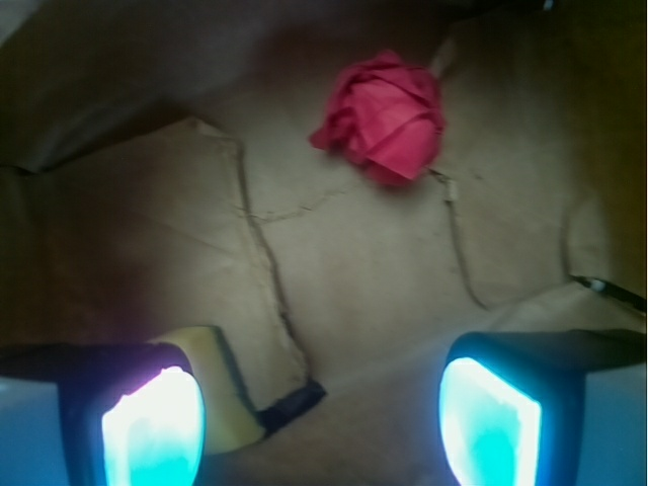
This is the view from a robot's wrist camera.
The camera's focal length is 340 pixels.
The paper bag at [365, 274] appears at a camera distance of 18.3 cm.
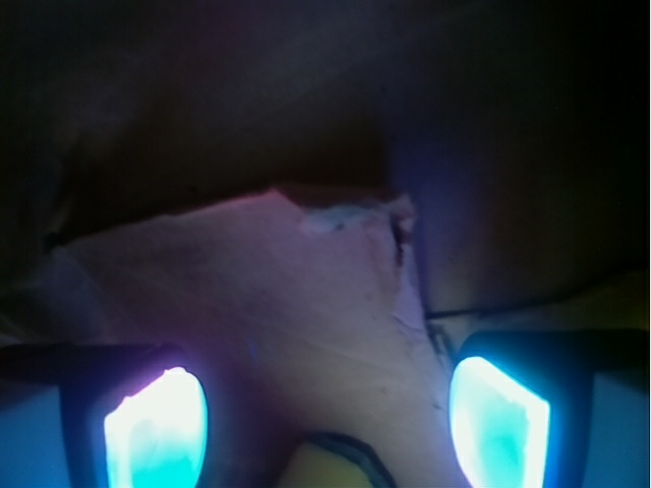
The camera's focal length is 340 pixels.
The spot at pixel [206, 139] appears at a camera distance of 7.1 cm.
